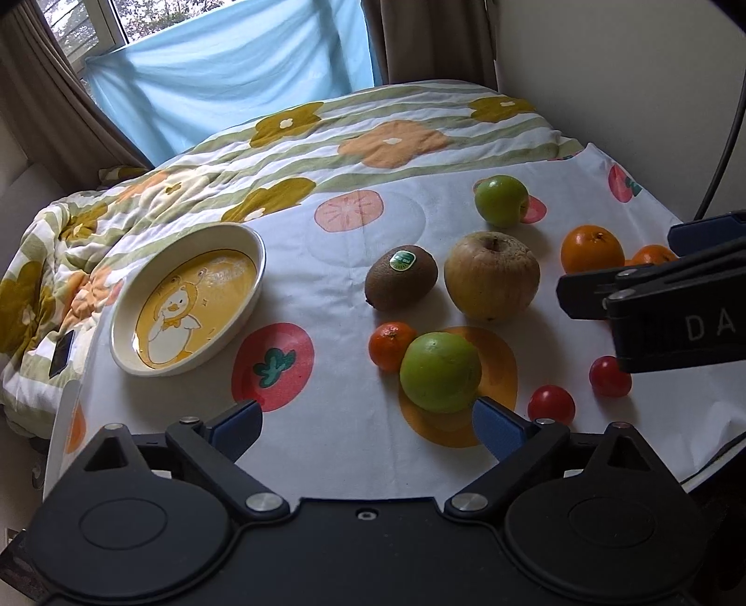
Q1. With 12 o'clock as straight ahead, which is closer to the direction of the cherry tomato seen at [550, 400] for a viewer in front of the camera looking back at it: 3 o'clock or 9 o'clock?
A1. 9 o'clock

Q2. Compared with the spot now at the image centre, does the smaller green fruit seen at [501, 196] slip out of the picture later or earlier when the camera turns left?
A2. earlier

